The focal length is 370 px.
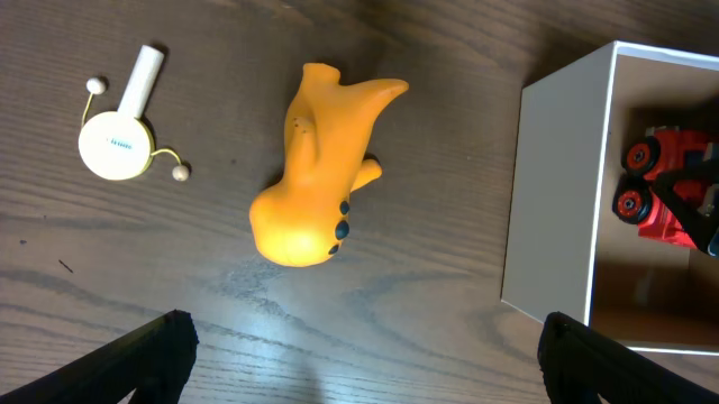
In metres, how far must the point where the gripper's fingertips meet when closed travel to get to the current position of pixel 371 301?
0.215

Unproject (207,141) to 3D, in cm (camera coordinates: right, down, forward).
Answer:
(-12.1, -4.8, 28.5)

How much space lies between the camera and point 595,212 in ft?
0.712

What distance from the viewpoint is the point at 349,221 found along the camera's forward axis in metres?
0.301

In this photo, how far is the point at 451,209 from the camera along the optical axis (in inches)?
12.29

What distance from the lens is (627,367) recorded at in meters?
0.064

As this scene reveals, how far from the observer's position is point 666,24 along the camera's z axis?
335 millimetres

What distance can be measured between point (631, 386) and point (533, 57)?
0.320 meters

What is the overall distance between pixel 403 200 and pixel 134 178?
0.212m

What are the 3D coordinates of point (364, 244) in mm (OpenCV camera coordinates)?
(2, 34, 303)

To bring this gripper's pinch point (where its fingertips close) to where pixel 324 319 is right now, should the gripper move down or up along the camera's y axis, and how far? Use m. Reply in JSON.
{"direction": "down", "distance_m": 0.062}

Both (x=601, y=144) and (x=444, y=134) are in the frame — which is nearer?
(x=601, y=144)

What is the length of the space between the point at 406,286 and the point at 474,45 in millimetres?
215

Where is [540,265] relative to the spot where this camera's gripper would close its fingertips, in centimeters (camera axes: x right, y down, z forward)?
(13.0, 1.2, 16.7)

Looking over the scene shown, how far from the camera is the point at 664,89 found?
0.922 feet

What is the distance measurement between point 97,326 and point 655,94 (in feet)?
1.578

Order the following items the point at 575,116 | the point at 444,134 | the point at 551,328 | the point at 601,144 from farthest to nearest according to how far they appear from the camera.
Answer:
the point at 444,134
the point at 575,116
the point at 601,144
the point at 551,328

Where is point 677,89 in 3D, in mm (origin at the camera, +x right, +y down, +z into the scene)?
(242, -87, 277)

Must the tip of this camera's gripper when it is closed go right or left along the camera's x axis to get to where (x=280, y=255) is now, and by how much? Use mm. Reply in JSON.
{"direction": "left", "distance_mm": 54}

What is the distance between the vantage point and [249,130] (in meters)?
0.289

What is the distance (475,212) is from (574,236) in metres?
0.092

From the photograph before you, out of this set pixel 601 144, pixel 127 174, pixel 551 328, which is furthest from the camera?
pixel 127 174

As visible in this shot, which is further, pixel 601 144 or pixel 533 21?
pixel 533 21

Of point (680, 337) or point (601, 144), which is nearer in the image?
point (601, 144)

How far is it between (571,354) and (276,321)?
25.2 centimetres

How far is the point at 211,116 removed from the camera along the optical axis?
285mm

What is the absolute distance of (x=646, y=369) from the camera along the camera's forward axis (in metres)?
0.063
